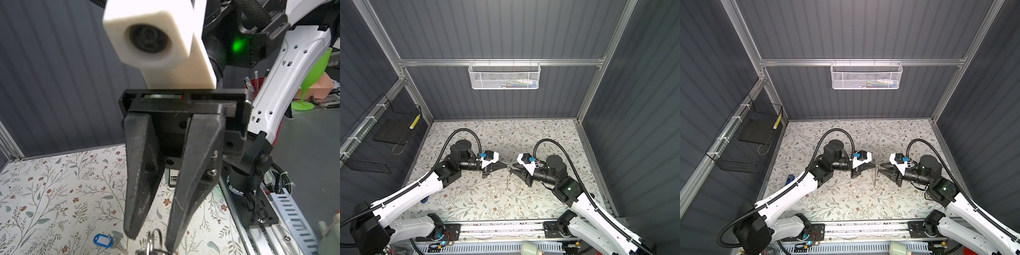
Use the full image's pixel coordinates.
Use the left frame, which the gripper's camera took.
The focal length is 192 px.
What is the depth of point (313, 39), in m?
0.319
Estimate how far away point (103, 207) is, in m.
0.490
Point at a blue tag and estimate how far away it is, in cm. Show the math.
Position in the image: (102, 239)
Edges: (93, 238), (114, 243)
Apparent size = √((114 − 93)² + (243 − 238)²) = 22 px
Real size ≈ 4.9 cm
Depth = focal length × real size ÷ apparent size = 192 × 4.9 ÷ 22 = 42.8 cm
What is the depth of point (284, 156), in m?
0.514
